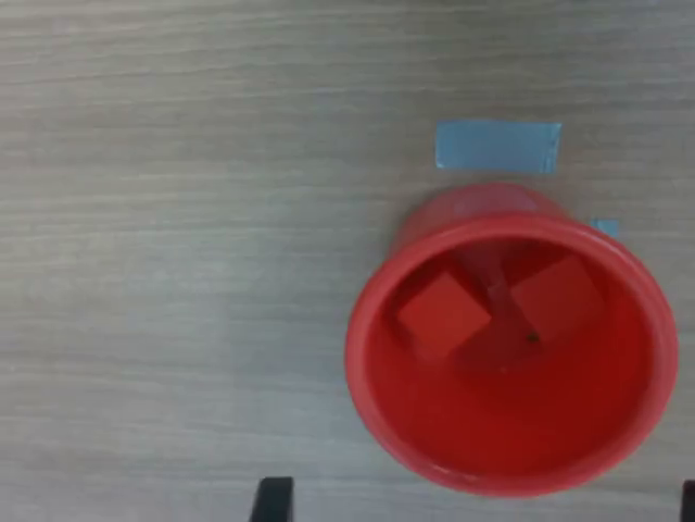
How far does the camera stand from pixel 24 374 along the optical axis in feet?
1.01

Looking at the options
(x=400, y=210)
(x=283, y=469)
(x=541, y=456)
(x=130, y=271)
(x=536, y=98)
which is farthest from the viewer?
(x=283, y=469)

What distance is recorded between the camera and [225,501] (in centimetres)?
32.3

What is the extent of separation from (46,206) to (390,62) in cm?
15.1

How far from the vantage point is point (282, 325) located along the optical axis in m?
0.28

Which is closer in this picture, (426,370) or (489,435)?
(489,435)

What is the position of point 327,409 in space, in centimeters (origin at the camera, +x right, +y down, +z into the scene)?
(-0.9, 6.5, 29.6)

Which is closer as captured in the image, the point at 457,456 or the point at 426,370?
the point at 457,456

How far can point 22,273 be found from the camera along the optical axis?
11.32 inches

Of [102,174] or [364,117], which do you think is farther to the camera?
[102,174]

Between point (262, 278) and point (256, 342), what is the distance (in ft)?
0.10

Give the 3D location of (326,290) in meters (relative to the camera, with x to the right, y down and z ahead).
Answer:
(-0.008, 0.012, 0.274)

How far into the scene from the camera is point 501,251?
0.834 ft

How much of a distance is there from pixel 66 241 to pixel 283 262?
92 millimetres

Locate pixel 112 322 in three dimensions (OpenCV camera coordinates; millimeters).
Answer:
(-102, 26, 292)

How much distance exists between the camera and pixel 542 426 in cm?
22.5

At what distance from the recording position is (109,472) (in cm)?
32.4

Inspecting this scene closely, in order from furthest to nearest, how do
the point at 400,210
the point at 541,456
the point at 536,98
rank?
the point at 400,210
the point at 536,98
the point at 541,456

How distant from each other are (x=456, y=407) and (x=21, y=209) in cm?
19.2

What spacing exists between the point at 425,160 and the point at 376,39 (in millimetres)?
47

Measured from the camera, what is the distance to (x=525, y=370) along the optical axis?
10.24 inches

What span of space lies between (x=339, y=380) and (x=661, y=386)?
13.6 centimetres

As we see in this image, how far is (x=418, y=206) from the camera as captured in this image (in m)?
0.26
